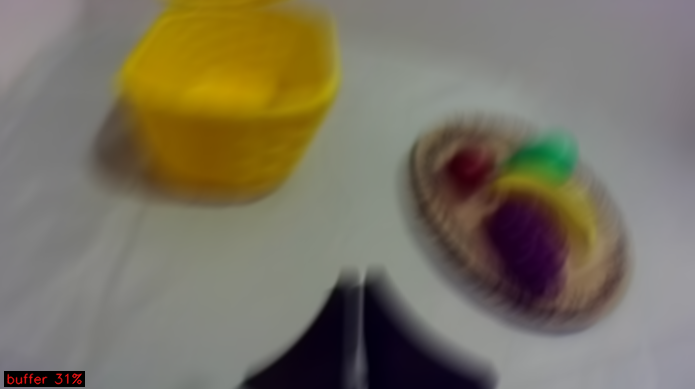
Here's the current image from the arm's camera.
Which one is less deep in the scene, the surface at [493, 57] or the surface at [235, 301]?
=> surface at [235, 301]
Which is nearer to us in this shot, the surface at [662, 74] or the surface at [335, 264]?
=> surface at [335, 264]
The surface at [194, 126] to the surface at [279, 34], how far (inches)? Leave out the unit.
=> 8.7
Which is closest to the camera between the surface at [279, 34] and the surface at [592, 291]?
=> surface at [592, 291]
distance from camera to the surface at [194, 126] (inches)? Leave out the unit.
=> 11.7
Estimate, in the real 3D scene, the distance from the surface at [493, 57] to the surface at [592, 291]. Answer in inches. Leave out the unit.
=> 19.0
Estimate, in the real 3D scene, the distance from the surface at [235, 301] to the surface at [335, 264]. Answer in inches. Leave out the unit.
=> 3.6
